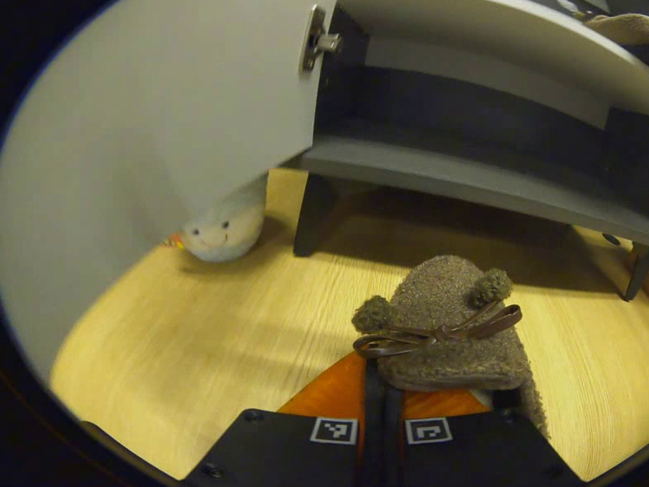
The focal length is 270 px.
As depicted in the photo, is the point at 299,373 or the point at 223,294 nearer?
the point at 299,373

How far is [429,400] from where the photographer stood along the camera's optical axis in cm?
8.6

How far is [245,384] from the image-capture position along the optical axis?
0.564 feet

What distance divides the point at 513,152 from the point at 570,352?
0.34 metres

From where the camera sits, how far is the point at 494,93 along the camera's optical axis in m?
0.32

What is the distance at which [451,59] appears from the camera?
30.5 cm

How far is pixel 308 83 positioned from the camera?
0.17m

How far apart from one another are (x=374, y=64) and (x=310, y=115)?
0.992ft

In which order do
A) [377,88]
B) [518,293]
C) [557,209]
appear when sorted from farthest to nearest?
1. [377,88]
2. [518,293]
3. [557,209]

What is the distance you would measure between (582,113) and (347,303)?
55.5 centimetres

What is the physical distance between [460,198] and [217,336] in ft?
0.83

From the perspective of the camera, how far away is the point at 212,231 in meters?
0.24

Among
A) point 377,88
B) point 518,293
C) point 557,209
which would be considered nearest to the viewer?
point 557,209

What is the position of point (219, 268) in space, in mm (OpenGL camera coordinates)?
(-119, -32, -280)

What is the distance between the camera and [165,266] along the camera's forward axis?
0.920ft

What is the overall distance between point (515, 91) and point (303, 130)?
1.331 ft

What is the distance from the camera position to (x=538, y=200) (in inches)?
6.58

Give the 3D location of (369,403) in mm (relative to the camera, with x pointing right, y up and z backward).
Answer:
(14, -73, -88)

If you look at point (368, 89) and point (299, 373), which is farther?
point (368, 89)

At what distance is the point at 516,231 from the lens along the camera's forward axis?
1.080 feet

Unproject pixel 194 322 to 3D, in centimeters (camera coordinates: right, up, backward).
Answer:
(-12.6, -8.4, -21.9)

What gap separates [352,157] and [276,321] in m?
0.18
